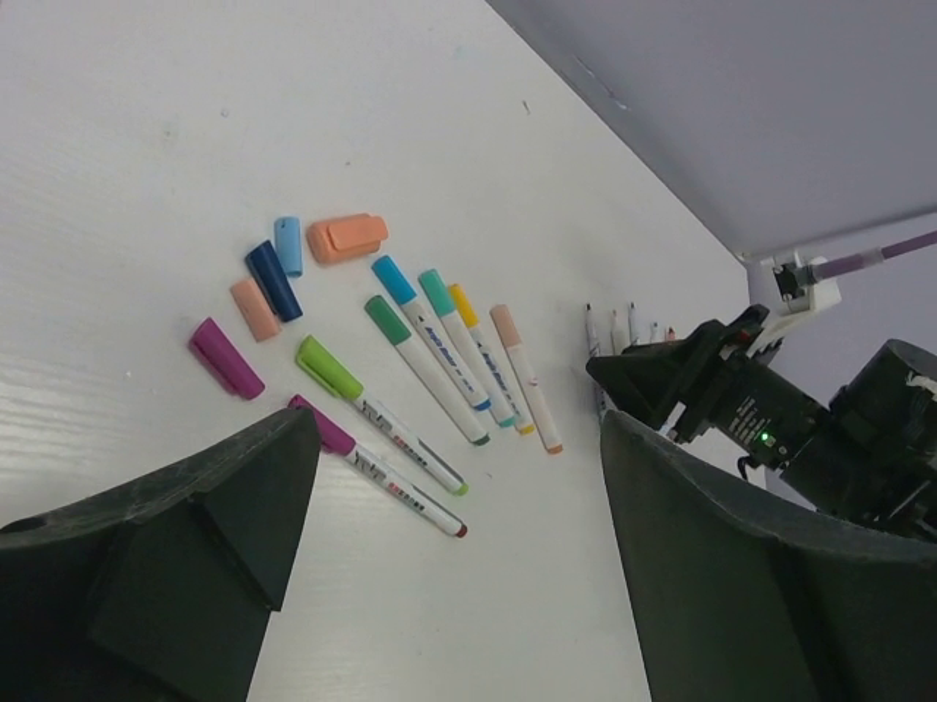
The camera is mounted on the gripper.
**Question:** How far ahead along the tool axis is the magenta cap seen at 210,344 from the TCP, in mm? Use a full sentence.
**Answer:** Counting only the direction the gripper points, the magenta cap seen at 210,344 is ahead of the jaw tips by 82mm.

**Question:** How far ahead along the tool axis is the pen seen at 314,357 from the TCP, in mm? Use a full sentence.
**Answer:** Counting only the direction the gripper points, the pen seen at 314,357 is ahead of the jaw tips by 103mm.

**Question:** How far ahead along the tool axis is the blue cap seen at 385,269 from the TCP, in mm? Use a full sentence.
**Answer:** Counting only the direction the gripper points, the blue cap seen at 385,269 is ahead of the jaw tips by 175mm.

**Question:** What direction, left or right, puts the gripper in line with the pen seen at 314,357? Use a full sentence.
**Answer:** For alignment with the pen seen at 314,357, the direction of travel is left.

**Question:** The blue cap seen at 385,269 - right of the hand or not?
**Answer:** No

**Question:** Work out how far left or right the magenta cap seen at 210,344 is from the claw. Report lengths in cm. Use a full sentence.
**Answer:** The side offset from the fingertips to the magenta cap seen at 210,344 works out to 11.6cm to the left.

